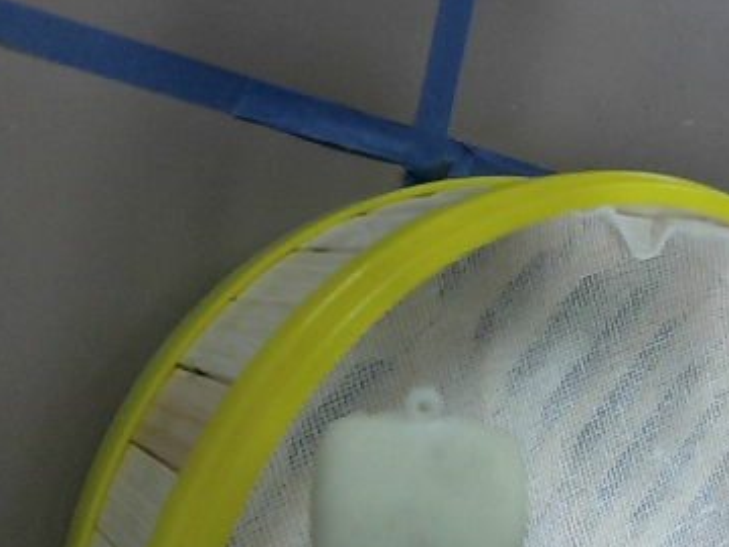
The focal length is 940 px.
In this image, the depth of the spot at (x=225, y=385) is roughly 173 millimeters.
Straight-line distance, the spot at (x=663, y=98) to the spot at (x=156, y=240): 158 millimeters.
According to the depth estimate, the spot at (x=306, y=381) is 163 millimeters from the camera.
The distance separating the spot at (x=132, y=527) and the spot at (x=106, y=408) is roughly 42 millimeters.
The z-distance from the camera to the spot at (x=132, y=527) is 175 millimeters.
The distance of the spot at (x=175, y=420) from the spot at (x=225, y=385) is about 17 millimeters.
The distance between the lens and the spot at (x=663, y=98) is 280 millimeters.
